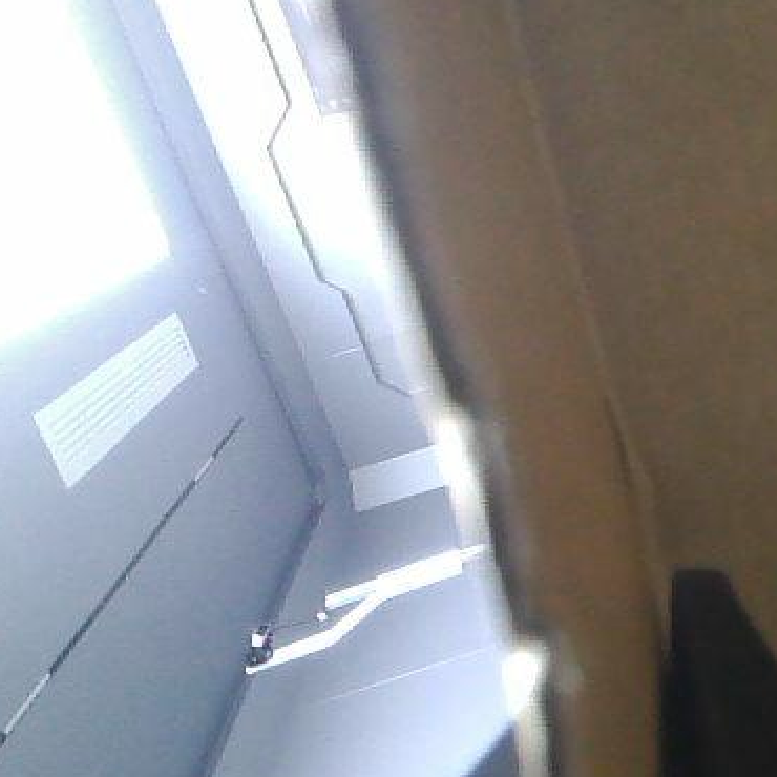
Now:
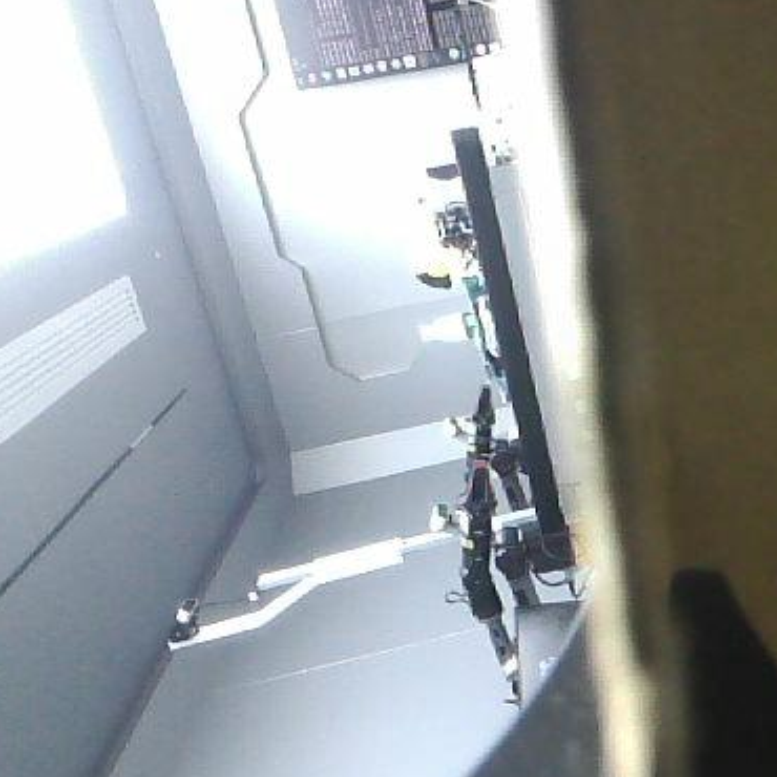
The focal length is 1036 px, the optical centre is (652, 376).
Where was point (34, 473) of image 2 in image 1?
[104, 513]
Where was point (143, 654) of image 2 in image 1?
[224, 679]
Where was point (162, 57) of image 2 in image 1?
[188, 98]
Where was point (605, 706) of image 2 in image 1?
moved
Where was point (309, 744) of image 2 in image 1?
[391, 754]
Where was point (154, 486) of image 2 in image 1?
[219, 515]
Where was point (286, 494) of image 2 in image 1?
[348, 512]
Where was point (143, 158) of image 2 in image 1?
[180, 198]
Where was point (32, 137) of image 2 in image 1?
[72, 189]
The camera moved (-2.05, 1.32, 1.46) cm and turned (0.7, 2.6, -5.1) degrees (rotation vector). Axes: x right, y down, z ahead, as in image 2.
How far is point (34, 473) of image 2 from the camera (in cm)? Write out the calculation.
Same point in image 1: (104, 513)
Lens distortion: too large to triangulate
Estimated depth ≈ 306.3 cm
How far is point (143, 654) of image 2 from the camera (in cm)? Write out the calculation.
Same point in image 1: (224, 679)
Lens distortion: small
Without the rotation = (224, 679) rotated by (-0.7, -2.6, 5.1) degrees = (140, 657)
Shift in x = 140 − 143 = -3 px, too small to triangulate
Estimated depth ≈ 356.7 cm
